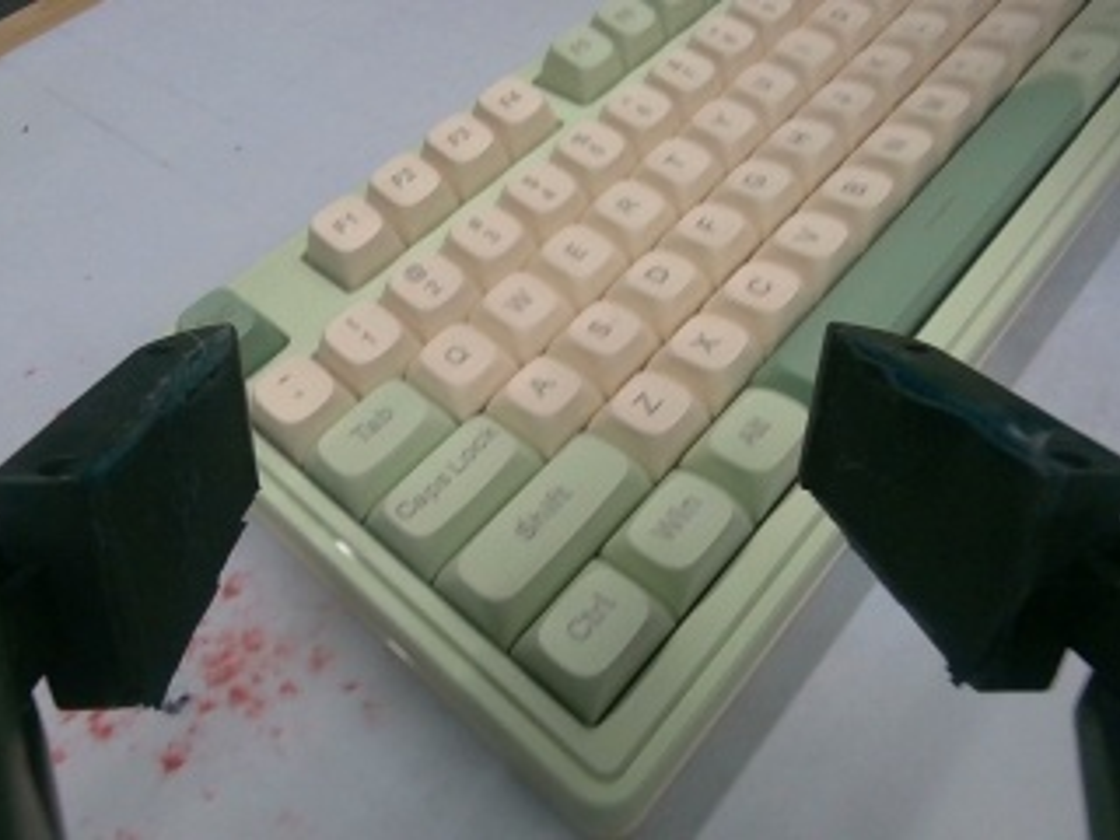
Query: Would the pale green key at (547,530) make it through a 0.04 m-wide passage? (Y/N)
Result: Y
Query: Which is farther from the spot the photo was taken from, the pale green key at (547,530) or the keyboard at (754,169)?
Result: keyboard
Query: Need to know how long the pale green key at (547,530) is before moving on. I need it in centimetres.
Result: 3.9
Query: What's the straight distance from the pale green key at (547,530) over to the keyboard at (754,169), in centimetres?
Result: 10.4
